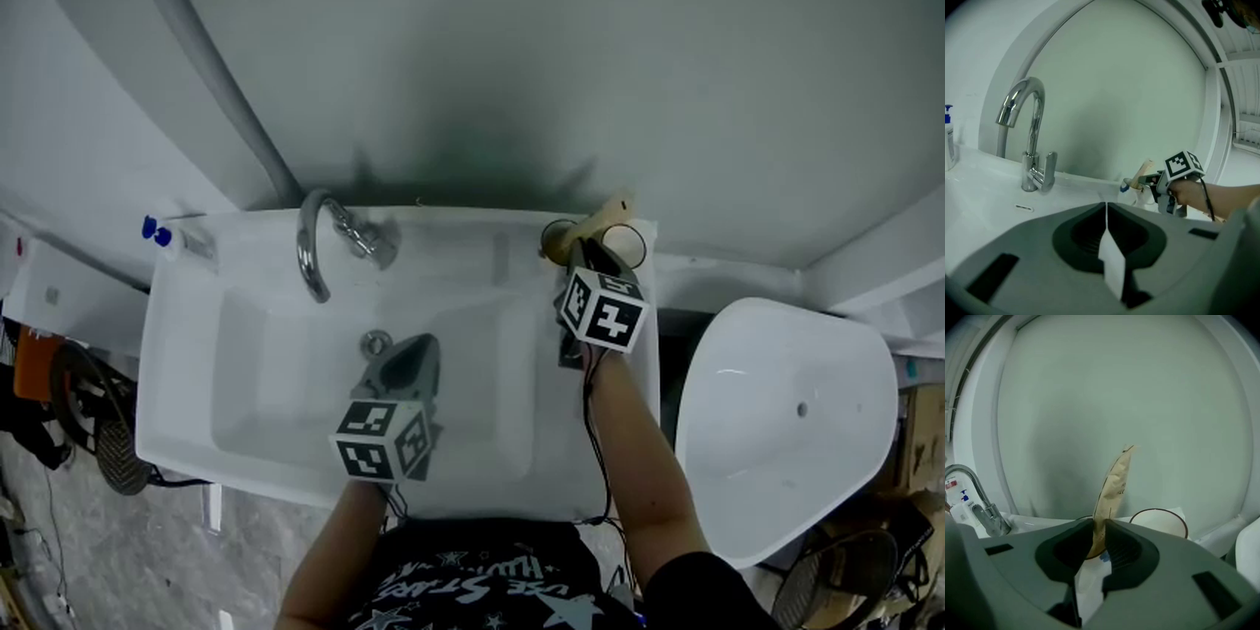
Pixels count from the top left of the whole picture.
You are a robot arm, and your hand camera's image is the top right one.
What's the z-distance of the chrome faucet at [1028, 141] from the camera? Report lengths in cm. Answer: 18.5 cm
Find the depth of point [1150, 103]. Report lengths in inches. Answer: 18.5 in
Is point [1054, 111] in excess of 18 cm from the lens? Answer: yes
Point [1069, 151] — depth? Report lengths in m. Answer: 0.424 m
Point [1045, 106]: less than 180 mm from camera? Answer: no
